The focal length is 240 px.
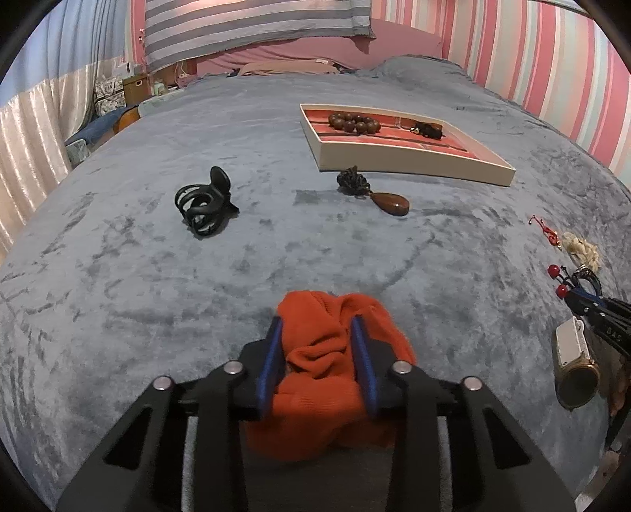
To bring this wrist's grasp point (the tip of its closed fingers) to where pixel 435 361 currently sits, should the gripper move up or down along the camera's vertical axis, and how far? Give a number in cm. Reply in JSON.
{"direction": "down", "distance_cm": 2.5}

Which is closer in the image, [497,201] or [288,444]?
[288,444]

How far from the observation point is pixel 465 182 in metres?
0.282

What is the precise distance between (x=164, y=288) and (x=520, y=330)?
26.7 cm

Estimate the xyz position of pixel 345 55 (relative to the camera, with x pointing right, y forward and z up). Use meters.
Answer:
(0.221, 1.365, 1.548)

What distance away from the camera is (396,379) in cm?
7.0

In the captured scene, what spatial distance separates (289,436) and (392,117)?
0.541 m

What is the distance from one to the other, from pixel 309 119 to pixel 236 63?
5.252 ft

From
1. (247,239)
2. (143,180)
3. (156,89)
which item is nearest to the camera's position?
(247,239)

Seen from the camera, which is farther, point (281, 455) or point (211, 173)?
point (211, 173)

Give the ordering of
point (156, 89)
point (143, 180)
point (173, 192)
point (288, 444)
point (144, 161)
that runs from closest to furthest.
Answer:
point (288, 444) → point (173, 192) → point (143, 180) → point (144, 161) → point (156, 89)

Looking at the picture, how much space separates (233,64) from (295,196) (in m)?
1.866

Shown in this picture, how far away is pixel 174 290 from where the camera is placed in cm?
14.9

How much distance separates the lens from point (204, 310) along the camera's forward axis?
0.461ft

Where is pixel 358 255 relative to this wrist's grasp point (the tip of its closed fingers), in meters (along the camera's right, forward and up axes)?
(0.031, 0.048, 0.037)

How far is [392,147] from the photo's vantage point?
0.245m

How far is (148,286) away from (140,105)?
1986 mm

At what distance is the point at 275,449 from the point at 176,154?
1.267ft

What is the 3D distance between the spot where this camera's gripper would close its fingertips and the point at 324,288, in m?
0.031

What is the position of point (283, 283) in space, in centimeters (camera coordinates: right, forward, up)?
(-2.2, 15.9, -1.6)

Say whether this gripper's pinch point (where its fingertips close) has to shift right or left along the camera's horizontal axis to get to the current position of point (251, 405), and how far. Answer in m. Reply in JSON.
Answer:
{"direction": "left", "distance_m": 0.019}

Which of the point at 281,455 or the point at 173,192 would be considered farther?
the point at 173,192

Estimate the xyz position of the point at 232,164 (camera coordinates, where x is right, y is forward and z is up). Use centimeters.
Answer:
(-10.5, 27.4, 11.8)

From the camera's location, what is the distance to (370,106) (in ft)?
1.816

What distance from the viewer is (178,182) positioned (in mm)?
246

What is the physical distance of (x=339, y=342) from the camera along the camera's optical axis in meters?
0.099

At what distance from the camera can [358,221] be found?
20.5cm
